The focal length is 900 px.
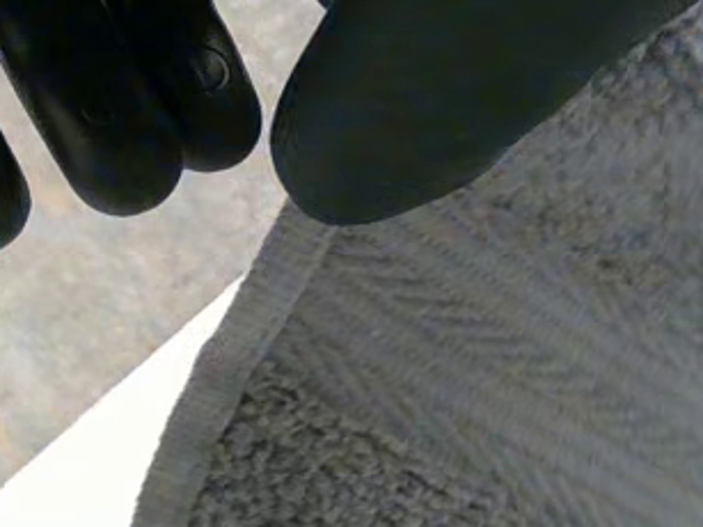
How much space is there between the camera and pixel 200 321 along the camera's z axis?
28.68 inches

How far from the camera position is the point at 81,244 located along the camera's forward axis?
70.8cm

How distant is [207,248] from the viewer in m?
0.740

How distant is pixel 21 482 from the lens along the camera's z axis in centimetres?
69.8

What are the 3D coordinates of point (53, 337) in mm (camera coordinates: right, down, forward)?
(-243, 61, 713)

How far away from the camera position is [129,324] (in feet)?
2.397

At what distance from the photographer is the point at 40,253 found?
0.699 meters

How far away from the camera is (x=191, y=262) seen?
0.738m

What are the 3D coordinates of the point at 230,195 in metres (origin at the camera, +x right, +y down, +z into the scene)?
(-0.101, -0.056, 0.739)

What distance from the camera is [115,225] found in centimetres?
71.4

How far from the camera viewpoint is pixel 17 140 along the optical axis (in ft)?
2.223

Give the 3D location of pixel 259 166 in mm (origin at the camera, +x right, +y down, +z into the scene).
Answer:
(-77, -81, 742)
